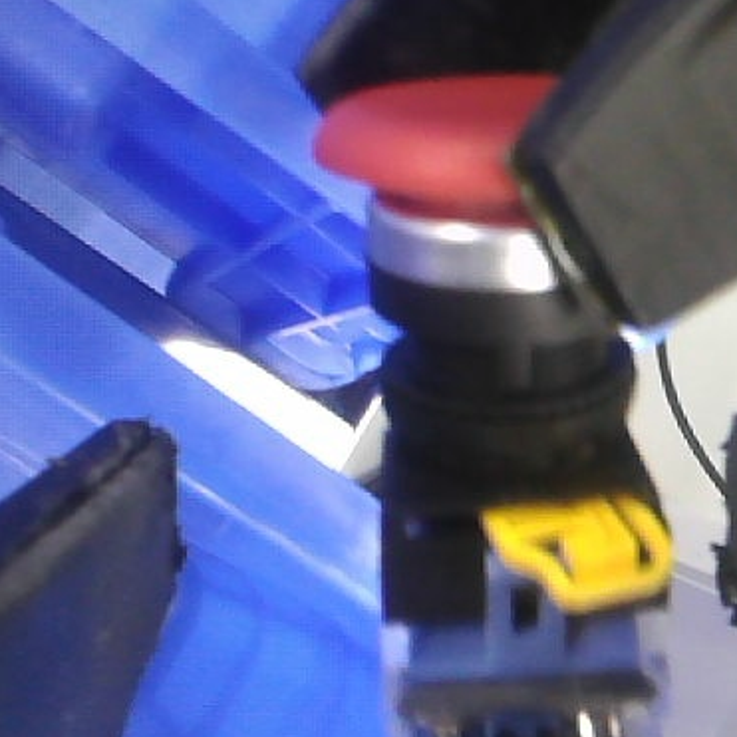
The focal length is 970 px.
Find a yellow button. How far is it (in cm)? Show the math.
Pixel: (596, 551)
Opposite edges: (505, 562), (673, 547)
Apparent size = sqrt((673 - 505)**2 + (562 - 547)**2) = 169 px
Physical size ~ 1.6 cm
Distance = focal length * physical size / apparent size = 970 * 1.6 / 169 = 9.2 cm
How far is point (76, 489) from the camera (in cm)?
9.1
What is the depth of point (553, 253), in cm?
8.9
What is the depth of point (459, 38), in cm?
11.2
